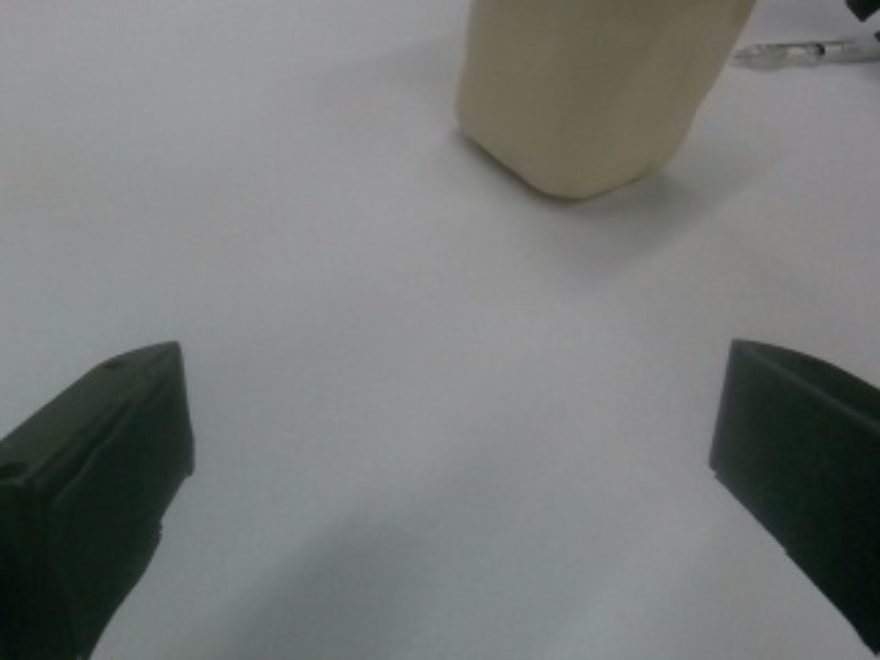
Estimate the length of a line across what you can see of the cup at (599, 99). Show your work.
Real size ≈ 9.6 cm
Edge pixels: (457, 99), (702, 99)
Size in the image = 702 - 457 = 245 px
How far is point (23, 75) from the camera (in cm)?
27.0
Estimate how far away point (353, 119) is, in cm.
27.4
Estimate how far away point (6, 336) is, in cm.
17.3
